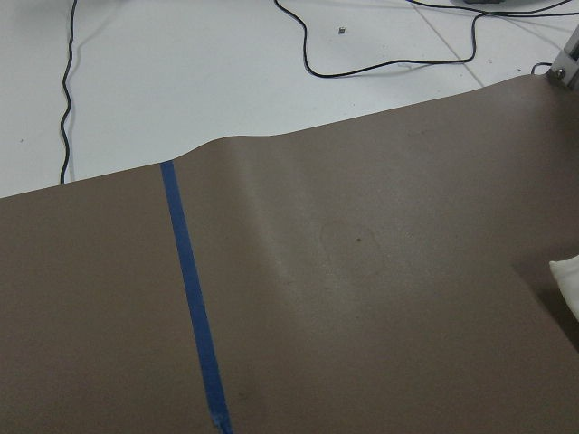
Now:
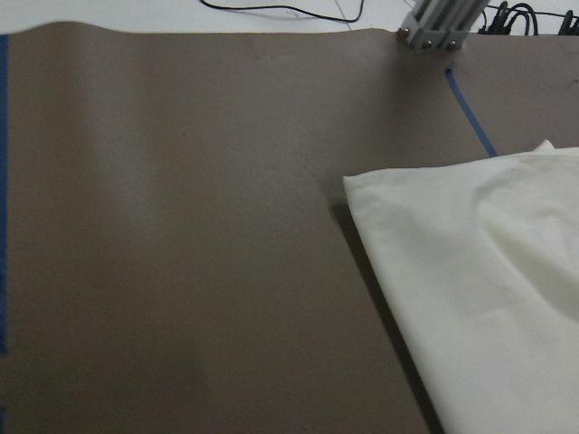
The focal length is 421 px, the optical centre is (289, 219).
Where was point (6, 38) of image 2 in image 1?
[172, 163]
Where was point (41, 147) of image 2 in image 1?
[227, 274]
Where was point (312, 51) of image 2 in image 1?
[462, 115]
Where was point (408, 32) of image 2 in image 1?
[563, 72]
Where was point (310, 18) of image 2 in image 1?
[424, 66]
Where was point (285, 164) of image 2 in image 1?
[471, 252]
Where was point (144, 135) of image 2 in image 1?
[319, 243]
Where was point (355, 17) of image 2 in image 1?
[471, 55]
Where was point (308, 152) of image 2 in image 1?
[492, 234]
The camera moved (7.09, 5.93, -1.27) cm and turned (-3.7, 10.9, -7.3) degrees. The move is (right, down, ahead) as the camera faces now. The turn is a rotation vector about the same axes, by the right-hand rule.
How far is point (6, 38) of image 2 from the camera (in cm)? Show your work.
Match in image 1: (172, 163)
Lens distortion: small
Corrected for the turn = (172, 163) rotated by (3.7, -10.9, 7.3) degrees = (89, 109)
Parallax in x = 89 - 6 = 83 px
Pixels from centre = 89 - 289 = -200 px
Depth = (focal length * move right - pixels from centre * move ahead) / parallax = (421 * 7.09 - (-200) * (-1.27)) / 83 = (2984.89 - 254) / 83 = 2730.89 / 83 = 32.9 cm
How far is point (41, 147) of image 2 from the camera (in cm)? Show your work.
Match in image 1: (227, 274)
Lens distortion: small
Corrected for the turn = (227, 274) rotated by (3.7, -10.9, 7.3) degrees = (137, 235)
Parallax in x = 137 - 41 = 96 px
Pixels from centre = 137 - 289 = -152 px
Depth = (focal length * move right - pixels from centre * move ahead) / parallax = (421 * 7.09 - (-152) * (-1.27)) / 96 = (2984.89 - 193.04) / 96 = 2791.85 / 96 = 29.1 cm
